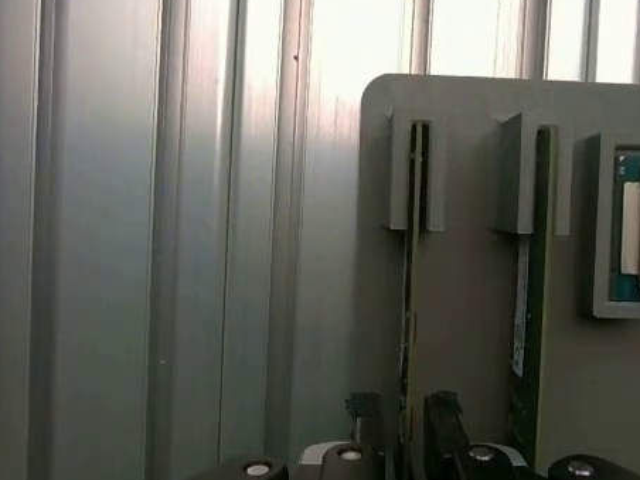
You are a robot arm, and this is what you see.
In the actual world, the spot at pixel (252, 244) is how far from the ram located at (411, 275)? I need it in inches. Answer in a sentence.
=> The real-world distance between the spot at pixel (252, 244) and the ram located at (411, 275) is approximately 2.2in.
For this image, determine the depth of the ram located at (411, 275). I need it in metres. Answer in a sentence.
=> The ram located at (411, 275) is at a depth of 0.164m.
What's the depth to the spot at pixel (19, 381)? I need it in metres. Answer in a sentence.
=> The distance from the camera to the spot at pixel (19, 381) is 0.193m.
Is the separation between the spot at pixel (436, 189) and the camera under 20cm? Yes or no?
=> yes
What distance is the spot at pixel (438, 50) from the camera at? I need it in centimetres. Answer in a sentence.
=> Looking through the camera, the spot at pixel (438, 50) is about 18.1cm away.
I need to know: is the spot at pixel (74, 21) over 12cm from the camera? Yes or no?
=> yes
